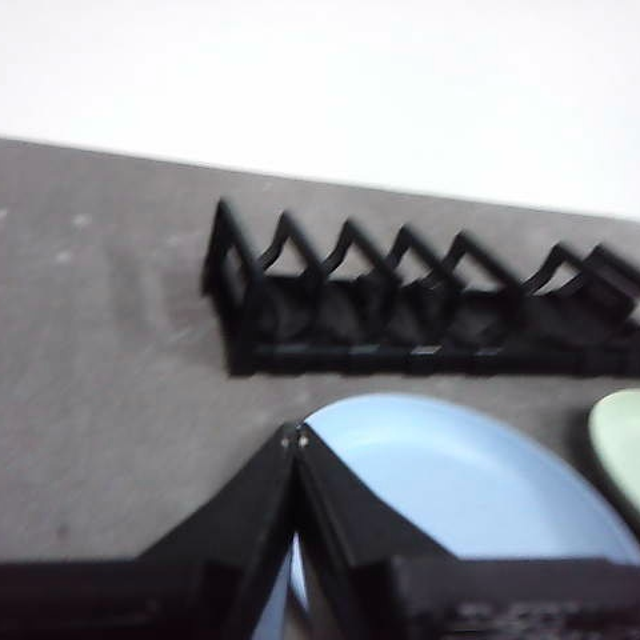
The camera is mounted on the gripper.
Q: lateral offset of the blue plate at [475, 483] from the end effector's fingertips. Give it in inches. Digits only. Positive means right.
4.3
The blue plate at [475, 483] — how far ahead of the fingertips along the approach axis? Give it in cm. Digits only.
19.5
